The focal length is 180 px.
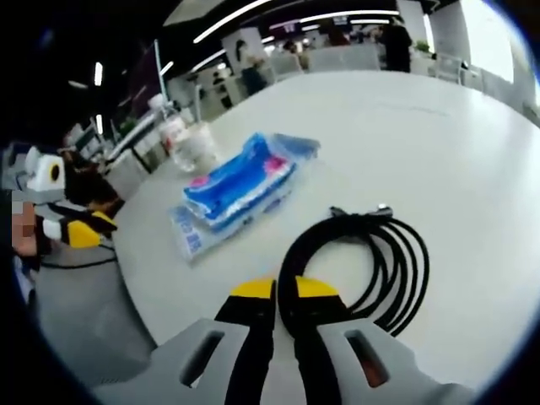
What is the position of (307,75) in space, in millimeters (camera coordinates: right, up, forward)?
(168, 696, 831)

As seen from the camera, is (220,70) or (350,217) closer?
(350,217)

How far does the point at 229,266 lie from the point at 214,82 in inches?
173.54

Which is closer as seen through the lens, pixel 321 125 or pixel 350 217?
pixel 350 217

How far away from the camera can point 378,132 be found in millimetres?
246

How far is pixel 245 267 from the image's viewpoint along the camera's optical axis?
157mm

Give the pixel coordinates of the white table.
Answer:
(439, 126)

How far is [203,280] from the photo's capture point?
0.159 meters

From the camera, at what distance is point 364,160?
0.688 ft

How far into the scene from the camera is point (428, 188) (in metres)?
0.148

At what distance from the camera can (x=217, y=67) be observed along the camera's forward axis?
3171 millimetres

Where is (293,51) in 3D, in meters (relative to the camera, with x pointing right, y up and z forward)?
(0.244, 2.355, 2.138)

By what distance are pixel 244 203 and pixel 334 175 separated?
111 mm

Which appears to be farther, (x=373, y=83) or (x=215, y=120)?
(x=215, y=120)

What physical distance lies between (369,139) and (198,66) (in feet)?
15.584

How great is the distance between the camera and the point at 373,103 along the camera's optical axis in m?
0.338

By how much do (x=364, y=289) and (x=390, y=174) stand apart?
0.137m

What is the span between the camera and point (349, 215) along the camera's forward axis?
0.459 feet
